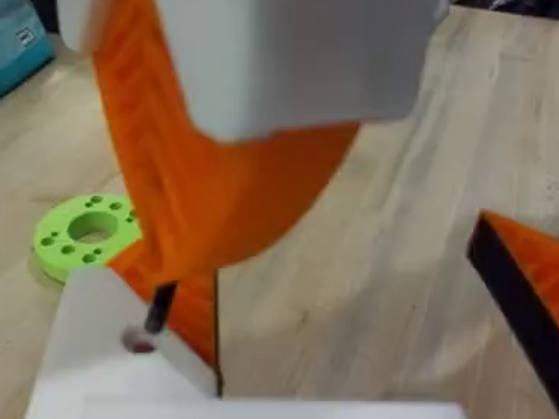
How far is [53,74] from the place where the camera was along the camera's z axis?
0.648m

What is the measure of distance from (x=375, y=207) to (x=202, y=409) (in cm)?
39.9

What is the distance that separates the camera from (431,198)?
497 mm

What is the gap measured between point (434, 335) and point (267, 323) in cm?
11.0

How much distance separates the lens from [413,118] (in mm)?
610

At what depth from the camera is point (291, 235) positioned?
442 millimetres

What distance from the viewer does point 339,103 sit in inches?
3.43

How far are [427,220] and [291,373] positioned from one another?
0.195 meters

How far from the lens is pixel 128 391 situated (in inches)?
5.21

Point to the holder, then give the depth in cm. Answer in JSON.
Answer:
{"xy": [56, 229], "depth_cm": 39.6}

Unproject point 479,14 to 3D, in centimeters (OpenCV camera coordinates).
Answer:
(30.4, -30.0, 88.3)

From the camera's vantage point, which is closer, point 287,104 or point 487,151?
point 287,104

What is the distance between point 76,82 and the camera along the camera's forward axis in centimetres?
63.6

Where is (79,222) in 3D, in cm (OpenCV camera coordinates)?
(-15.5, 1.0, 41.1)

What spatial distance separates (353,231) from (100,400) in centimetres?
36.8

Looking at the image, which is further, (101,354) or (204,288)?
(204,288)

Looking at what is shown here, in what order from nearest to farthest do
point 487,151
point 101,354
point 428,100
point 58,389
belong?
point 58,389, point 101,354, point 487,151, point 428,100

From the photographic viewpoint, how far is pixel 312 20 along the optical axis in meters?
0.078
